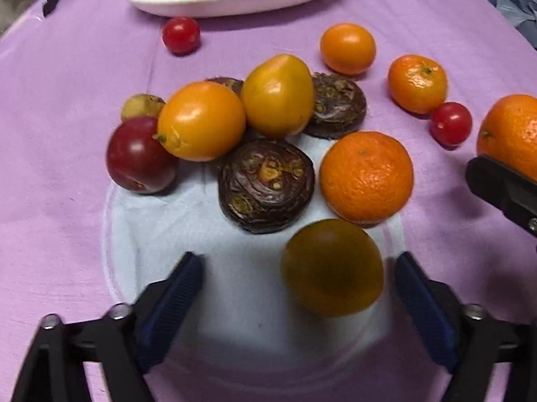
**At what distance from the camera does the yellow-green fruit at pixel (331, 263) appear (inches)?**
3.5 in.

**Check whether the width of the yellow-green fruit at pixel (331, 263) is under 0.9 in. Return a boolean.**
False

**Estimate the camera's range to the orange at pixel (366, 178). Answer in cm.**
10.9 cm.

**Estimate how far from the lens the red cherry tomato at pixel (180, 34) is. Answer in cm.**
16.4 cm.

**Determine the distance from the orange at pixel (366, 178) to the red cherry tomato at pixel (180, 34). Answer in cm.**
16.4 cm.

